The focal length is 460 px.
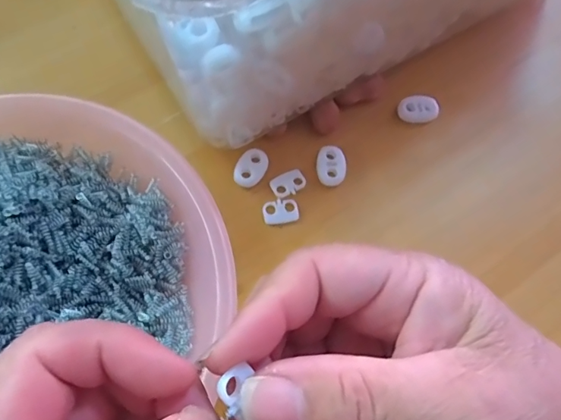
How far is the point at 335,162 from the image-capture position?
24.6 centimetres

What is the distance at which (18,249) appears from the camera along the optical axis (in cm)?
19.2

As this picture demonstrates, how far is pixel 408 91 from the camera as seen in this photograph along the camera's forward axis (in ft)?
0.870

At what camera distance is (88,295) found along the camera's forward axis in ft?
0.667

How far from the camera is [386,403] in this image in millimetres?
117

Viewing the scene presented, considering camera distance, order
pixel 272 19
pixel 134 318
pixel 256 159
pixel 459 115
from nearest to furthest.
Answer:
pixel 272 19
pixel 134 318
pixel 256 159
pixel 459 115

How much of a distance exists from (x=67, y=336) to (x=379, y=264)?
87 millimetres

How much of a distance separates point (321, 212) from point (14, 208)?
0.483 ft

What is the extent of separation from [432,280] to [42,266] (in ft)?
0.529

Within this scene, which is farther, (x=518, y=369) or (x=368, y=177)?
(x=368, y=177)

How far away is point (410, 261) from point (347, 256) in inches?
0.74

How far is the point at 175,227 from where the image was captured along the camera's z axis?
0.691ft

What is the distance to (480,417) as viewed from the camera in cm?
11.6

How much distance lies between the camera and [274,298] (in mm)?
127

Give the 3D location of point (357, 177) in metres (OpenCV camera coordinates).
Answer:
(0.042, -0.018, 0.252)

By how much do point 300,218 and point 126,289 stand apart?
9.4cm

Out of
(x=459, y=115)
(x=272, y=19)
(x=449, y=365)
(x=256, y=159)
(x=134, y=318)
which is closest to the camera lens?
(x=449, y=365)

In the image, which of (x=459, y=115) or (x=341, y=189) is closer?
(x=341, y=189)

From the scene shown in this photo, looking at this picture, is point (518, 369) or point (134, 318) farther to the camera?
point (134, 318)

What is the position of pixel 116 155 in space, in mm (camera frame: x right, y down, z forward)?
(-81, -27, 220)

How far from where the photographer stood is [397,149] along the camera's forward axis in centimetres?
26.3

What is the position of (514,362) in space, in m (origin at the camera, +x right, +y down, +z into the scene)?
(0.062, 0.041, 0.127)

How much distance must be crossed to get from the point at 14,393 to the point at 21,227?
113 mm
